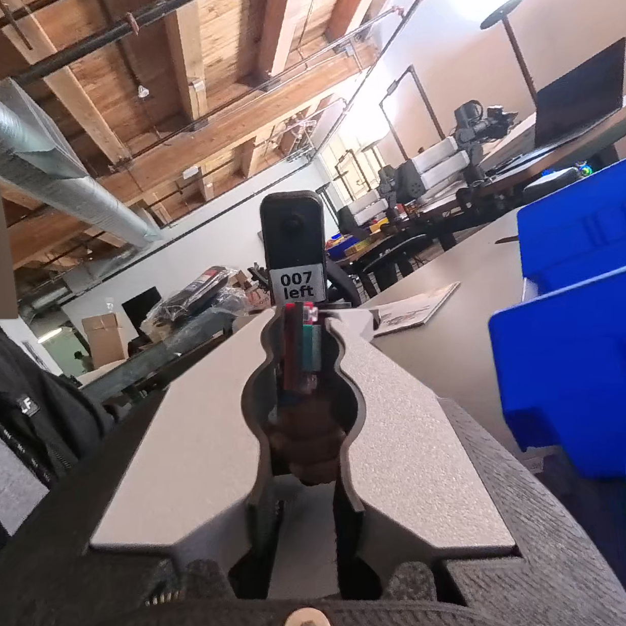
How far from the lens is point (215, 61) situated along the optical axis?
5.053 metres

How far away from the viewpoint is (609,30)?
3504 millimetres

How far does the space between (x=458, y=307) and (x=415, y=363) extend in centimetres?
12.9

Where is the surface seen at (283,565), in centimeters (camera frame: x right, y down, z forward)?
(-2.0, 16.5, 24.7)

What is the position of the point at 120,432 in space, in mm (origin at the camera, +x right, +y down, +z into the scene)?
(-39, 25, 81)

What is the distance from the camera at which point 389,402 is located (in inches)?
3.65

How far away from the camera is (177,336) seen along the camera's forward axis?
6.339 ft

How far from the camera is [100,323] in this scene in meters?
2.708

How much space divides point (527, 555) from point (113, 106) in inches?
222.41

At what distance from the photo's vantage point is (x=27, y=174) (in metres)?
3.332

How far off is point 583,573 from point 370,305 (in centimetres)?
73.8

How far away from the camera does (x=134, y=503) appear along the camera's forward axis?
0.066m

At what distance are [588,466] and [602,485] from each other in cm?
1.2

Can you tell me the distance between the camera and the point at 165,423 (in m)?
0.084

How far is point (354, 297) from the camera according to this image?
1620 mm

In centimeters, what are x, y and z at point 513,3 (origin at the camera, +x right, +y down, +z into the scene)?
(173.6, -263.4, 391.2)
